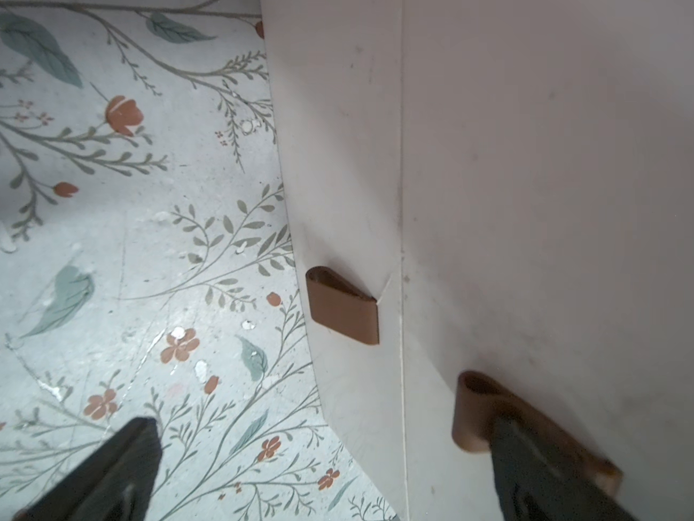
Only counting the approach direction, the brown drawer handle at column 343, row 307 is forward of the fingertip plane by 54 mm.
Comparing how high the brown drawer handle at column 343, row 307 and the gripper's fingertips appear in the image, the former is higher.
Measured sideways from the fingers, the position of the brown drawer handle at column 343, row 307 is 3 mm right.
